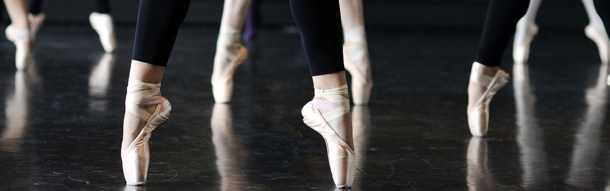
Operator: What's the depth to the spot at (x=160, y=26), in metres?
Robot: 2.765 m
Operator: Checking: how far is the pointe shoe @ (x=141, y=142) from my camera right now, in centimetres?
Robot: 280.2 cm
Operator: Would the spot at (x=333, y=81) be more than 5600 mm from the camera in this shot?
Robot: no
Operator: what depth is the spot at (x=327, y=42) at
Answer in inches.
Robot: 110.1 in
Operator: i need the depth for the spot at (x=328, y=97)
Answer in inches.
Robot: 110.5 in
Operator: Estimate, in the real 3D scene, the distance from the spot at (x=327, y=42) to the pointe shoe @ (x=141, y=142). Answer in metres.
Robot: 0.564 m
